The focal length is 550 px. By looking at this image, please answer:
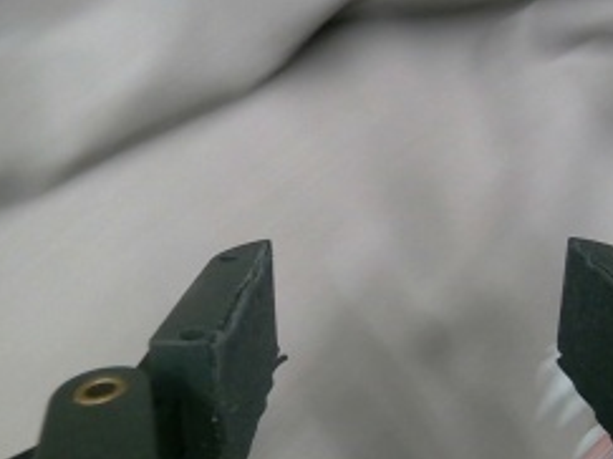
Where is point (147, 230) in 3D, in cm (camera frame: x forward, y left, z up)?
(17.0, 4.6, 0.0)

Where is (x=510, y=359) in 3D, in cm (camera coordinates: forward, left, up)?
(14.5, -5.7, -3.6)

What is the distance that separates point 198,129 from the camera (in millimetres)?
185

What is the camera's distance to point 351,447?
0.140 m

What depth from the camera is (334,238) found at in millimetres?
162

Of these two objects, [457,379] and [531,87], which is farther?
[531,87]

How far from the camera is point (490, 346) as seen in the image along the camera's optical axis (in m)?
0.147

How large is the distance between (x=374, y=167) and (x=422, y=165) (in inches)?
0.60

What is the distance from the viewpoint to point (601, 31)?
19.4 centimetres

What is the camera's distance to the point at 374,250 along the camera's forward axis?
0.159 m

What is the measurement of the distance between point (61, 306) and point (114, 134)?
5.6 centimetres

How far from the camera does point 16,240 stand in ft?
0.563

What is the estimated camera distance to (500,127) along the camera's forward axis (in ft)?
0.577

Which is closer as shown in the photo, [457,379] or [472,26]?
[457,379]

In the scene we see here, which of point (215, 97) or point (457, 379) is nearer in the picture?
point (457, 379)

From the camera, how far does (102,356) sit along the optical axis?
154 millimetres

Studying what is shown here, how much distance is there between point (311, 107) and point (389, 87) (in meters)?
0.028

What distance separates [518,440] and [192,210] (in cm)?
11.3

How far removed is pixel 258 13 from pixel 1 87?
0.283 feet

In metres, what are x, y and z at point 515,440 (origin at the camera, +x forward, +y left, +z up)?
(0.137, -0.055, -0.055)

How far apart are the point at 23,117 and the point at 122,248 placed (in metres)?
0.054
